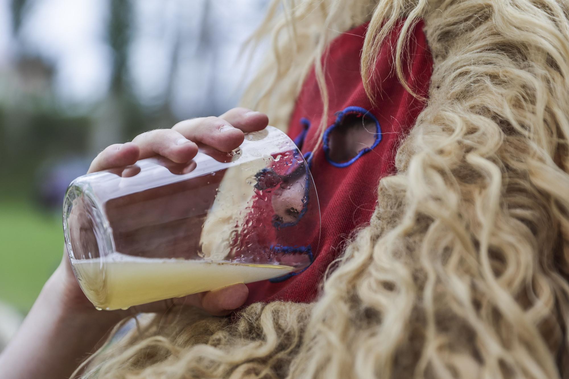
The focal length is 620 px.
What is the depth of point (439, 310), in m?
0.24
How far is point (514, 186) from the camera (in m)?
0.26
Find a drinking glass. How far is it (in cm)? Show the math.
Position in the image: (193, 222)
Edge pixels: (67, 249), (315, 194)
Apparent span = √((315 − 67)² + (249 − 194)²) = 254 px
True span ≈ 11.5 cm
Distance = focal length × true span ÷ apparent span = 620 × 11.5 ÷ 254 = 28.1 cm
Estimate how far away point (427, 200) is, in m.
0.26
